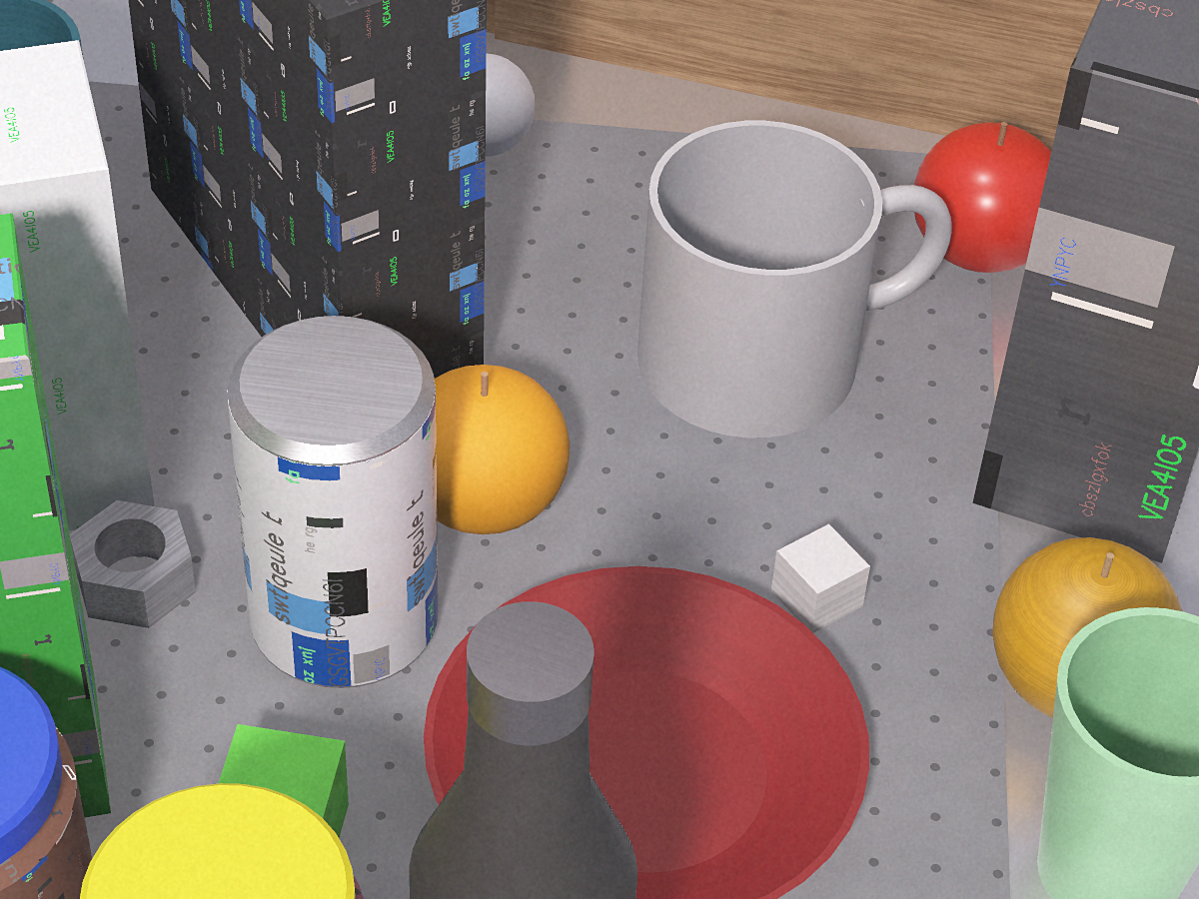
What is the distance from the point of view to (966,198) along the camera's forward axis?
0.982 metres

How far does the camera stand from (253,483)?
797mm

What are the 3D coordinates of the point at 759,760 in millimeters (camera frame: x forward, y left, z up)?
(844, -54, -105)

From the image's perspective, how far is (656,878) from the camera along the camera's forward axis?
808 mm

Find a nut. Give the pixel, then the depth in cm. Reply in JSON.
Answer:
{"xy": [126, 540], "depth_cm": 89.3}

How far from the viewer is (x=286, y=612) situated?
834 millimetres

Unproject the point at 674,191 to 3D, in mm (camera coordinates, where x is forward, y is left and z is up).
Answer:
(950, -29, 98)

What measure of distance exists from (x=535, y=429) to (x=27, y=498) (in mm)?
224

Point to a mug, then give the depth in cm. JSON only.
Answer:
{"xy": [760, 321], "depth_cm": 90.6}

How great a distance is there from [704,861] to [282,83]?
11.70 inches

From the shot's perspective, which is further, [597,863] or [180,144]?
[180,144]

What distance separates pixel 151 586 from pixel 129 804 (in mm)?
80

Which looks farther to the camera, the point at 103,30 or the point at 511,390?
the point at 103,30

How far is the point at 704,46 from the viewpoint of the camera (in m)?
1.085

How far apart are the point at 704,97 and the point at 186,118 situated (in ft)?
0.814

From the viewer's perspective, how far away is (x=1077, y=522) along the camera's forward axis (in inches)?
36.15

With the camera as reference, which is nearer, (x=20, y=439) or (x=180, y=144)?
(x=20, y=439)

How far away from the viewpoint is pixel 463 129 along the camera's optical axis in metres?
0.856

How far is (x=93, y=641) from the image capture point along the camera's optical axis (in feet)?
2.862
